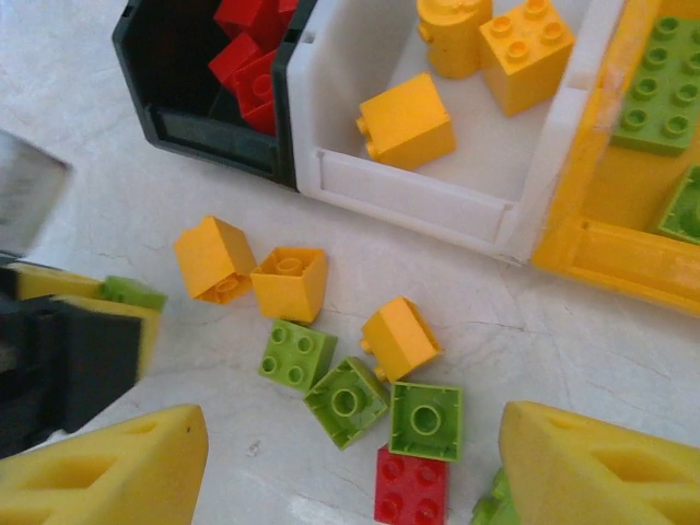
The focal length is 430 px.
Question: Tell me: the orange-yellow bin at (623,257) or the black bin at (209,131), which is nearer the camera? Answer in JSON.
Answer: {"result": "orange-yellow bin"}

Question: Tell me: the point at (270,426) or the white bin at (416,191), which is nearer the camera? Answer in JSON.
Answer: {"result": "white bin at (416,191)"}

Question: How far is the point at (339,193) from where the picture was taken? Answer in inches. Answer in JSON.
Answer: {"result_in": 8.5}

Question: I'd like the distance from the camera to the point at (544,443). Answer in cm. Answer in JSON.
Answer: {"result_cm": 7.4}

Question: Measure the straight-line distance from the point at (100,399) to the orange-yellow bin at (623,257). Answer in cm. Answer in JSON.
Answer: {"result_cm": 23.3}

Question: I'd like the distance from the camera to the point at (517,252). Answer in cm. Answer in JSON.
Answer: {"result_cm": 18.2}

